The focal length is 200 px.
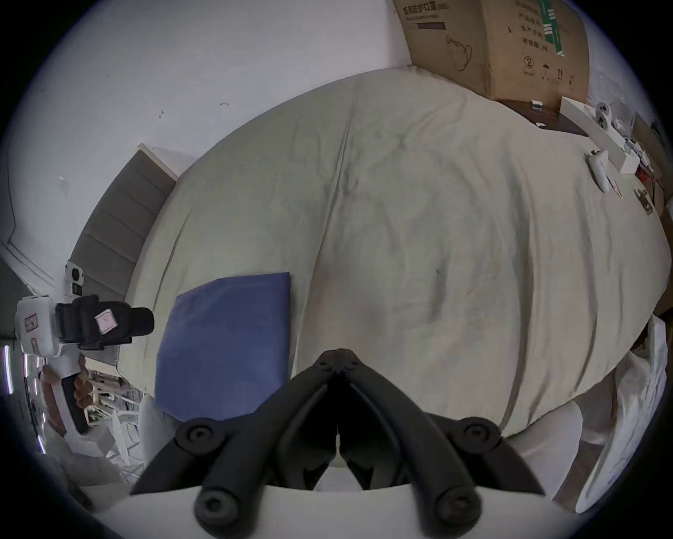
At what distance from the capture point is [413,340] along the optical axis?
16.4 centimetres

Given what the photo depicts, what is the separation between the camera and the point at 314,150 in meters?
0.361

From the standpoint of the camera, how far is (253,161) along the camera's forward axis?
453 millimetres

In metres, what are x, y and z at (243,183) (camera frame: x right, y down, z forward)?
(-0.221, -0.203, 0.413)

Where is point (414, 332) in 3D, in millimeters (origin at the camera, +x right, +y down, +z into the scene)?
(70, 57, 167)

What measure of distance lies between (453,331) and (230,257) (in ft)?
1.080

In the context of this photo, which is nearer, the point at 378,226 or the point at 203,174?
the point at 378,226

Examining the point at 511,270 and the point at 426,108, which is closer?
the point at 511,270

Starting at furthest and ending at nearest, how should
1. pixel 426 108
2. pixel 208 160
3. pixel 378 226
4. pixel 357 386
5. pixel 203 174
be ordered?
pixel 208 160
pixel 203 174
pixel 426 108
pixel 378 226
pixel 357 386

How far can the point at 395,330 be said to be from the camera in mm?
174

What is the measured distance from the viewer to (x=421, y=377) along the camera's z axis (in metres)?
0.148

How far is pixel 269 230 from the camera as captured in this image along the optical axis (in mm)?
296

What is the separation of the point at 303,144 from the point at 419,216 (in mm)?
333

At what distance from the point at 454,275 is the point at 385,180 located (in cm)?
16.2

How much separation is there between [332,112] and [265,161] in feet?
0.763

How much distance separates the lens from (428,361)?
152mm

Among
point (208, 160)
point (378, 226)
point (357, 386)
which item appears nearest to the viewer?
point (357, 386)

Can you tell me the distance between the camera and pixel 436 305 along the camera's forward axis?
0.556ft

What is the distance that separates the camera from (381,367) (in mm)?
164

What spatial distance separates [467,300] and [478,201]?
0.421ft

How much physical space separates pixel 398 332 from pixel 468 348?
0.067m

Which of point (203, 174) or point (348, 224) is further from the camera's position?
point (203, 174)

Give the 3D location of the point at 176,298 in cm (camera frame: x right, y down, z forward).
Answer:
(-32.6, 5.9, 32.2)
